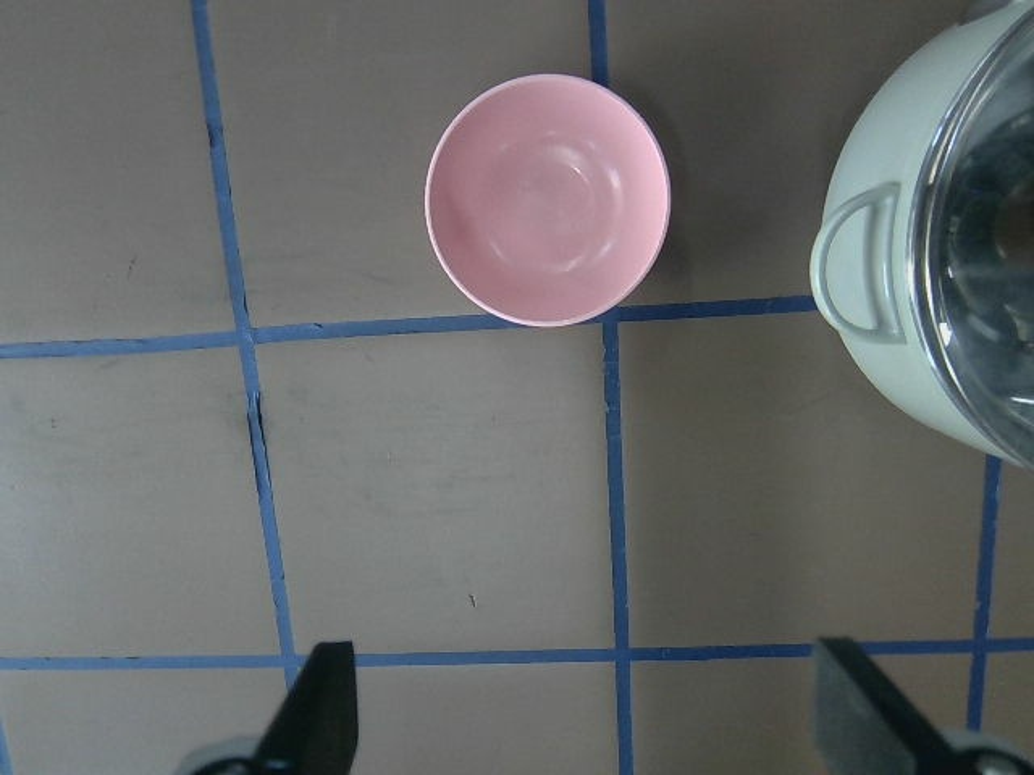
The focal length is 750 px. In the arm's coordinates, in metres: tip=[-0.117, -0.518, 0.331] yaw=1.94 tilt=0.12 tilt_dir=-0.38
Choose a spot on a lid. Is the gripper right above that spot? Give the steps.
Lid: pixel (975, 197)
Where the gripper would land: (582, 381)
Offset right in the picture ~ 0.210 m
Offset up in the picture ~ 0.110 m
Picture right, in the arm's axes = (cos(yaw), sin(yaw)) = (cos(1.94), sin(1.94)) = (-0.361, 0.933)
Picture up, in the arm's axes = (-sin(yaw), cos(yaw)) = (-0.933, -0.361)
Move = offset right * picture right + offset up * picture up = 0.210 * (-0.361, 0.933) + 0.110 * (-0.933, -0.361) = (-0.178, 0.156) m
New position = tip + move = (-0.117, -0.518) + (-0.178, 0.156) = (-0.295, -0.362) m
Length of the move = sqrt((-0.178)**2 + 0.156**2) = 0.237 m
Lined up (within 0.02 m)? 0.237 >= 0.02, so no
